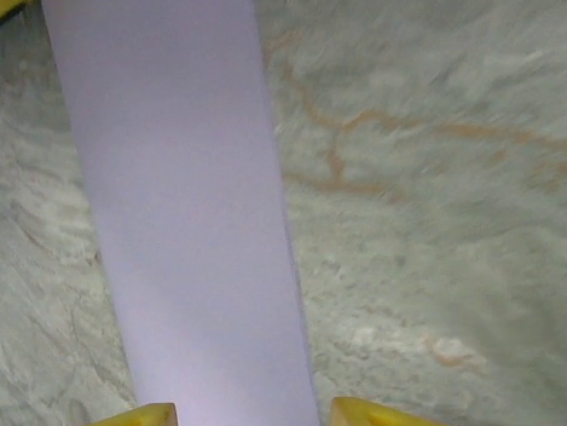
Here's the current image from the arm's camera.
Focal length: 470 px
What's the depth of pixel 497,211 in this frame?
About 3.8 inches
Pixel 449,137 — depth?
About 3.9 inches
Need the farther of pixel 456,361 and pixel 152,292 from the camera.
Pixel 152,292
